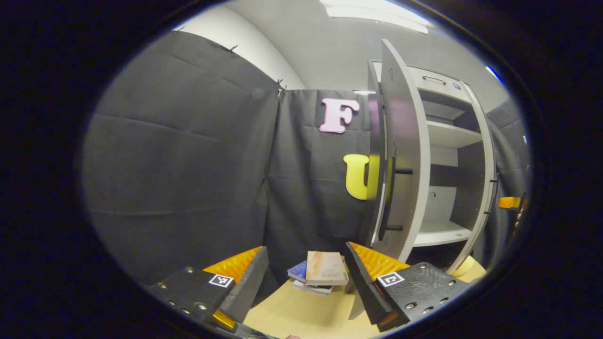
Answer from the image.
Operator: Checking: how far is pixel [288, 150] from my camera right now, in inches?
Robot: The estimated depth of pixel [288, 150] from the camera is 39.7 in.
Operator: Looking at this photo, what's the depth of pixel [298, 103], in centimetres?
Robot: The range from the camera to pixel [298, 103] is 106.2 cm.
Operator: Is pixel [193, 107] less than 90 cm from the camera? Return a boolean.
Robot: True
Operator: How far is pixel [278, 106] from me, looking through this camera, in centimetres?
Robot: Pixel [278, 106] sits 108.9 cm from the camera.
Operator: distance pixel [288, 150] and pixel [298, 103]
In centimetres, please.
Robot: Pixel [298, 103] lies at a distance from pixel [288, 150] of about 45.0 cm.
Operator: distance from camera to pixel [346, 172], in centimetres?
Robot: Seen from the camera, pixel [346, 172] lies at a depth of 91.6 cm.
